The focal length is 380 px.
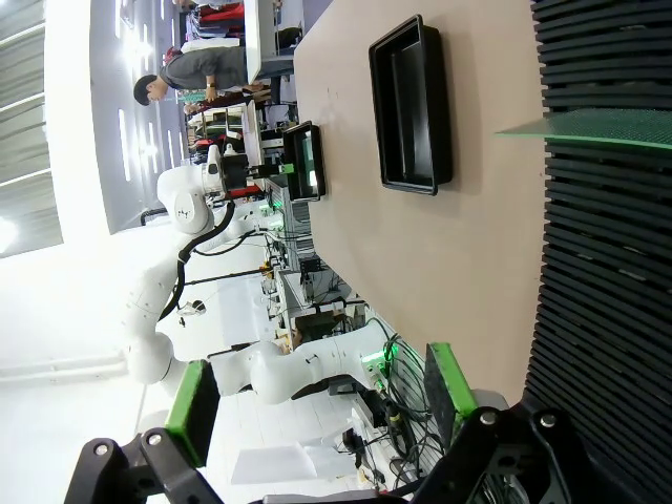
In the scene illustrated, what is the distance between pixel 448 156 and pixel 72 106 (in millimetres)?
4365

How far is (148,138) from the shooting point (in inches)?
231.65

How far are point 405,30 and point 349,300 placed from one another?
272.7cm

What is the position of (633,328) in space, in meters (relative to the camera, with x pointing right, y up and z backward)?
(0.181, -0.042, -0.181)

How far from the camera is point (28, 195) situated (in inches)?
128.54

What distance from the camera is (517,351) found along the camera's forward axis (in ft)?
1.078

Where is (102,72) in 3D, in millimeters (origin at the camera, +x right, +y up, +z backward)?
(-2813, 2227, -3538)

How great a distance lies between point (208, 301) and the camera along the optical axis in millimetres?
2909

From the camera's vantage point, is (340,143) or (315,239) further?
(315,239)

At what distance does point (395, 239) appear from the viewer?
1.841ft

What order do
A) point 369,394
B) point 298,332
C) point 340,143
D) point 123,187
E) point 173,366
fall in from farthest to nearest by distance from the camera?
point 123,187 > point 298,332 > point 369,394 > point 173,366 > point 340,143

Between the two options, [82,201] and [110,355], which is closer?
[82,201]

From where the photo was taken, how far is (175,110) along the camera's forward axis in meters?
7.205

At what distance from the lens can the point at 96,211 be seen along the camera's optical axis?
3.618m

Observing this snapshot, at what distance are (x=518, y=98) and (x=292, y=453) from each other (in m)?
1.328

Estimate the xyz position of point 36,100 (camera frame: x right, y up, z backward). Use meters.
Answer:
(-3.334, 1.760, -2.975)

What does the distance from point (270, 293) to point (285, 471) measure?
173.9 cm

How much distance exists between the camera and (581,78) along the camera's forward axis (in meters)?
0.182

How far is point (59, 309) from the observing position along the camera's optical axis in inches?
146.68

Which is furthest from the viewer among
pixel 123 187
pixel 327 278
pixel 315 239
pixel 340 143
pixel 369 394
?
pixel 123 187

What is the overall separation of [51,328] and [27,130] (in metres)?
2.400

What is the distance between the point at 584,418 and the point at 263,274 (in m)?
2.860
